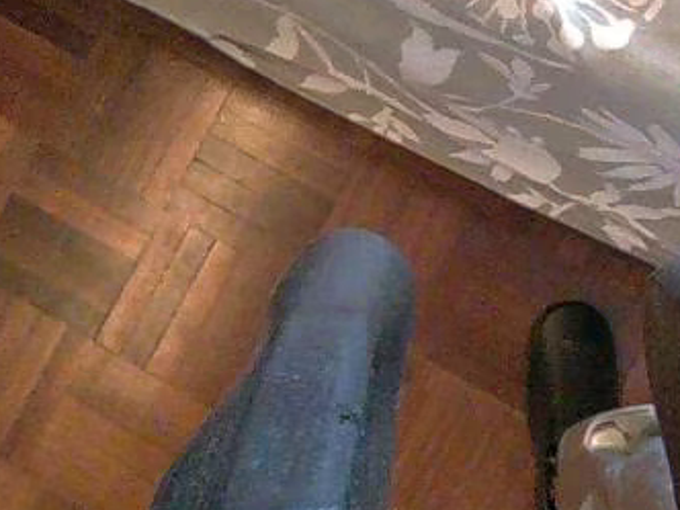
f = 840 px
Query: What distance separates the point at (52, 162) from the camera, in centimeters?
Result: About 75.1 centimeters
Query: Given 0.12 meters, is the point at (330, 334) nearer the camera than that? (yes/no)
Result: Yes
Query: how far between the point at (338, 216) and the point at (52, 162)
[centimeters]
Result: About 25.7 centimeters
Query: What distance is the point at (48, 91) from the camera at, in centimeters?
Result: About 75.2 centimeters
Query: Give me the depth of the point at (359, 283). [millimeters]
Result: About 87 millimeters
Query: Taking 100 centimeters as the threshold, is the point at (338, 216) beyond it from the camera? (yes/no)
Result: No
